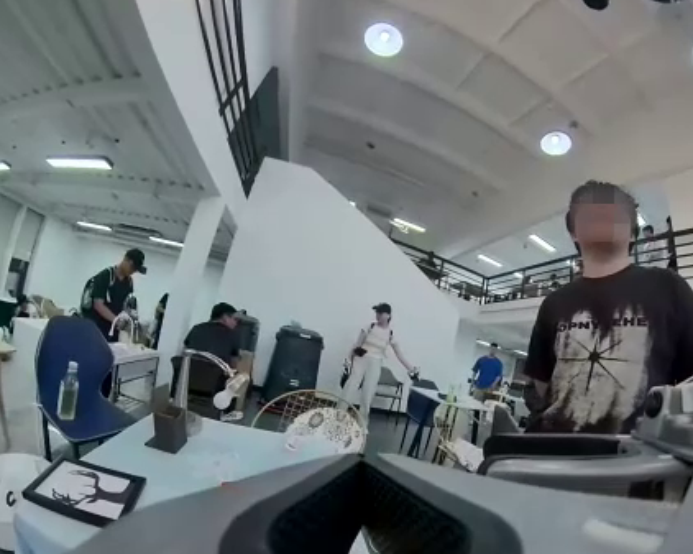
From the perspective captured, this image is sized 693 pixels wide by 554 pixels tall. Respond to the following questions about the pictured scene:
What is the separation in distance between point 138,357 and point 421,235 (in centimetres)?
624.2

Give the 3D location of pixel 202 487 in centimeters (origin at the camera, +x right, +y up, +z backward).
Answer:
(-31.0, -41.6, -35.7)

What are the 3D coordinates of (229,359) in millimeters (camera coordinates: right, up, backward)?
(-947, -624, -1803)

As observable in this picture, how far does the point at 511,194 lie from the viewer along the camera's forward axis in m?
4.957

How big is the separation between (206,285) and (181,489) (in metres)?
4.947

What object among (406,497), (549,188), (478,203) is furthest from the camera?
(478,203)

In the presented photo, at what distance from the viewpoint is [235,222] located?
3429mm

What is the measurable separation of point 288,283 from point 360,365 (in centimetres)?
151.7

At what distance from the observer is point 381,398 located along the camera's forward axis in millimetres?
3290

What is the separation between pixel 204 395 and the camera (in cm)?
156.3

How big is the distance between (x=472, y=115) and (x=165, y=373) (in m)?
6.165

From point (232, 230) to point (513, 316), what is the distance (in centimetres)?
520.7

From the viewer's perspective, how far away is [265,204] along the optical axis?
11.930 ft

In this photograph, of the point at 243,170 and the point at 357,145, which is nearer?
the point at 243,170

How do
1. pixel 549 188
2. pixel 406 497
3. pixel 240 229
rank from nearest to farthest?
pixel 406 497 → pixel 240 229 → pixel 549 188

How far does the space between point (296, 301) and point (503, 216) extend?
4.801 m

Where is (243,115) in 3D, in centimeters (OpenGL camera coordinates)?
(-135.5, 220.1, -306.7)

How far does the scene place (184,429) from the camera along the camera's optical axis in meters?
0.513

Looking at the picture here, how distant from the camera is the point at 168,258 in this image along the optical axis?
449.7cm

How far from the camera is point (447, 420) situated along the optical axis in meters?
1.678

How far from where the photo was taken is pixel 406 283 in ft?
12.425

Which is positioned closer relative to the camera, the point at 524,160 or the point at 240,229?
the point at 240,229
